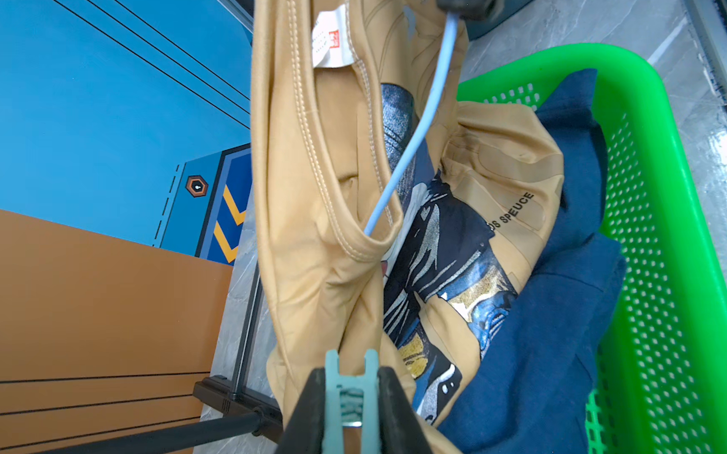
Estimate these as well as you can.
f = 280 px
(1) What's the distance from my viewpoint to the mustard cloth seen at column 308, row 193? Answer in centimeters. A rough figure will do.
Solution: approx. 14 cm
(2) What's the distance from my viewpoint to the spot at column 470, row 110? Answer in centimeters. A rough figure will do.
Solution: approx. 27 cm
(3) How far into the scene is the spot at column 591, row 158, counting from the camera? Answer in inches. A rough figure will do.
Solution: approx. 9 in
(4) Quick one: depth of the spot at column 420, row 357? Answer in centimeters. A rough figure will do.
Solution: approx. 19 cm
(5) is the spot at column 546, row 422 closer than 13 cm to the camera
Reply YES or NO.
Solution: NO
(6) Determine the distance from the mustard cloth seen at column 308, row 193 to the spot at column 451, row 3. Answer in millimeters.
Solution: approx. 93 mm
